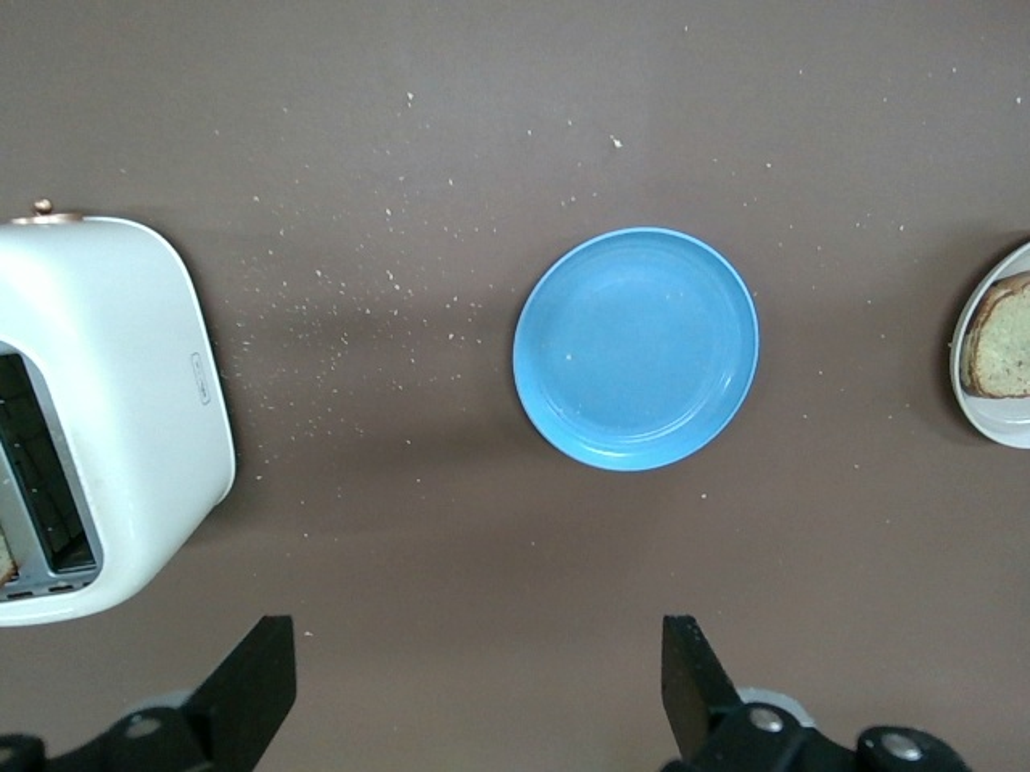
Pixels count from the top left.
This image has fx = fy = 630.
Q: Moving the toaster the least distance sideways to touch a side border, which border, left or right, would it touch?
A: Left
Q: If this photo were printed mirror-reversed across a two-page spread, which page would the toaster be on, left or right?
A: Right
